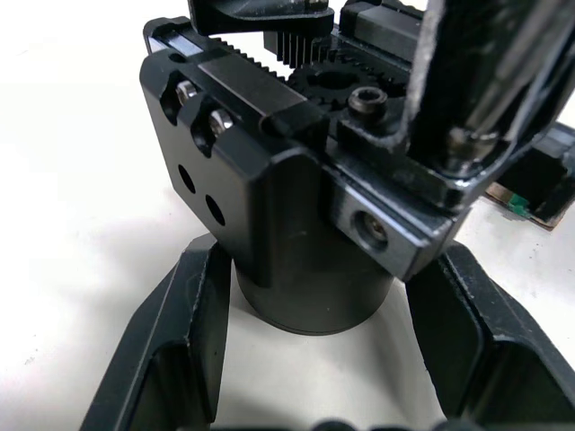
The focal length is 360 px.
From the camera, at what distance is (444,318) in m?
0.068

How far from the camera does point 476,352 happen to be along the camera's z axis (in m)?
0.060

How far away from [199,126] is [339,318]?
56mm

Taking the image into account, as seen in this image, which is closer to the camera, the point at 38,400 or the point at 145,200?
the point at 38,400

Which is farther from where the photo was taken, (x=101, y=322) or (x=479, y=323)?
(x=101, y=322)

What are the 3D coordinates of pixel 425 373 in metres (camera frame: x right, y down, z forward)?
(0.034, 0.039, 0.088)

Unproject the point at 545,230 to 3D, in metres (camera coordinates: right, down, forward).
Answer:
(0.088, 0.005, 0.120)

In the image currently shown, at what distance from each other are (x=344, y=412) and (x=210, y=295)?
43 millimetres

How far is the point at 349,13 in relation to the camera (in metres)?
0.072

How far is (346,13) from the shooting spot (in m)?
0.073

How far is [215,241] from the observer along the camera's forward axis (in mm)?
77

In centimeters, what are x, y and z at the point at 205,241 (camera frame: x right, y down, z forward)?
(-1.8, 0.6, 7.8)

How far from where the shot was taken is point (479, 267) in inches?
2.73

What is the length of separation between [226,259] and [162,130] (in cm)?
3.1

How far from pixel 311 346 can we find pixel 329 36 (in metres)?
0.074

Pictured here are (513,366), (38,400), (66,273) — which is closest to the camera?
(513,366)

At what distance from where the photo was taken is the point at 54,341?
0.092 metres

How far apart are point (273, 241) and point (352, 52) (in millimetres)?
42

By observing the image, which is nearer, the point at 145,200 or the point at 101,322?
the point at 101,322

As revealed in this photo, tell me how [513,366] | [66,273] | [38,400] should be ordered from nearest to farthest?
[513,366]
[38,400]
[66,273]

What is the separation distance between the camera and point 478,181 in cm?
5.1

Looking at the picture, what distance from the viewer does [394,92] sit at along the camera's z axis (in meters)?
0.065
